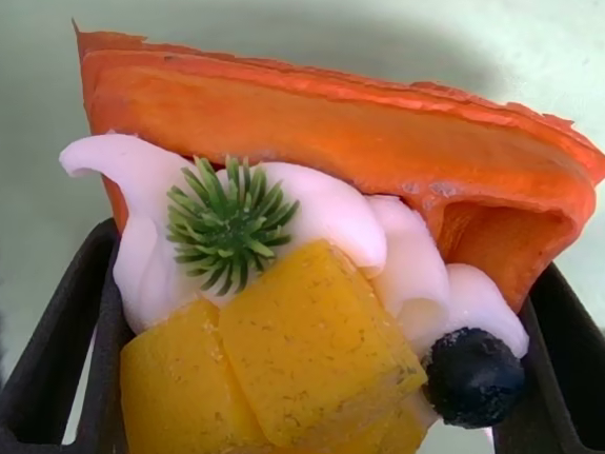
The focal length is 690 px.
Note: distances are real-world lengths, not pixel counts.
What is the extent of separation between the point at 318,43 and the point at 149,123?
2.04 inches

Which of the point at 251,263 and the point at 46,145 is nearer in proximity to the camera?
the point at 251,263

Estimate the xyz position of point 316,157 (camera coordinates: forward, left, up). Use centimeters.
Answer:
(10.0, -0.2, 1.0)

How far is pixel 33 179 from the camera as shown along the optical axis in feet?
0.51

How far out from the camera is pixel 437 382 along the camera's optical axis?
93mm

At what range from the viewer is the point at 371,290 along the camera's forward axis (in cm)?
9.2

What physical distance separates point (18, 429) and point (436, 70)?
0.10 m

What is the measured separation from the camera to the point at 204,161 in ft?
0.33

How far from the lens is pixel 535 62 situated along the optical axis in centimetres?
14.0

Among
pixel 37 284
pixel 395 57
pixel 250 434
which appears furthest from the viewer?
pixel 37 284

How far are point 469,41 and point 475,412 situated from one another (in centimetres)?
7.8

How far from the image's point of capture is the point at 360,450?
0.312 feet

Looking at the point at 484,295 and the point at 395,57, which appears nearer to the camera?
the point at 484,295

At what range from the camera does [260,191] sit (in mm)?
96

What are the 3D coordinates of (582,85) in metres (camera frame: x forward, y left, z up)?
(0.141, -0.054, 0.027)

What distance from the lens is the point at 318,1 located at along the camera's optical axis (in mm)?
140

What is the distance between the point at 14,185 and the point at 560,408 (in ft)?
0.42

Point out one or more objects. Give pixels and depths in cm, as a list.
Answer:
- orange crepe (319,123): 10.1 cm
